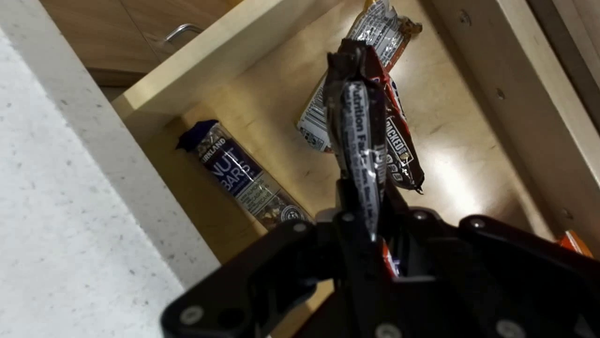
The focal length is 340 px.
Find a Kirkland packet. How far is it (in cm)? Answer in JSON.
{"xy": [355, 95], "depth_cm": 13.4}
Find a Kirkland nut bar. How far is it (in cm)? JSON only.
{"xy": [207, 140], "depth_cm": 29.2}
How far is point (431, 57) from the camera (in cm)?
27.0
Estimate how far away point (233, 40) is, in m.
0.207
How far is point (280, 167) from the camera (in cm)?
30.4
